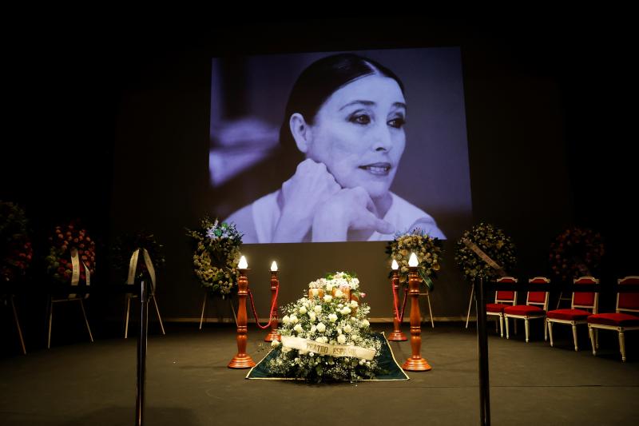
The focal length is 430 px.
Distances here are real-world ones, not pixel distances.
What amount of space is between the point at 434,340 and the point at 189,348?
3.46 metres

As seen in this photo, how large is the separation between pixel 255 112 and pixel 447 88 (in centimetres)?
397

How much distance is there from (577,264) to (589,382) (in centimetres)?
406

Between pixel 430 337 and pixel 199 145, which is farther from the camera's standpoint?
pixel 199 145

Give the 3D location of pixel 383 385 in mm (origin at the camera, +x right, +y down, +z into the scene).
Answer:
(552, 1481, 3717)

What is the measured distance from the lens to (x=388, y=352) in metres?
5.26

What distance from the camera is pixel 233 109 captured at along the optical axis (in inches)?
357

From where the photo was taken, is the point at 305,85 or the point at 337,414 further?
the point at 305,85

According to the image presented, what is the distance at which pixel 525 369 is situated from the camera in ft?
14.1

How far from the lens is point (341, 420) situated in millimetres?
2881

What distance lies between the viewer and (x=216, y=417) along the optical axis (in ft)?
9.75

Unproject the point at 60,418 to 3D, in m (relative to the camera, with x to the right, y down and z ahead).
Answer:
(-1.79, 1.42, 3.00)

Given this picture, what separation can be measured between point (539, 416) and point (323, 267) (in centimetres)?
581

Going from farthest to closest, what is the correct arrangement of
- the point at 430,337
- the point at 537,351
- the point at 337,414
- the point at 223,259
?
the point at 223,259 → the point at 430,337 → the point at 537,351 → the point at 337,414

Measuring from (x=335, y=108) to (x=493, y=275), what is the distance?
14.3ft

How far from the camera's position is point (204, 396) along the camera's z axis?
351cm

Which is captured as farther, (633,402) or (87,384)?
(87,384)

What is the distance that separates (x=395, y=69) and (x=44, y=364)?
7.75 meters

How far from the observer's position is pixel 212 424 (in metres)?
2.85

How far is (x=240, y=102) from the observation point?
908 centimetres

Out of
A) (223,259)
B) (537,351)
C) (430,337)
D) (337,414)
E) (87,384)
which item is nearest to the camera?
(337,414)

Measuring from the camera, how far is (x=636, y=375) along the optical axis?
3.98 metres

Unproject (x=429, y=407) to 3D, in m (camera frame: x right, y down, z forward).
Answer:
(0.79, 1.40, 3.11)
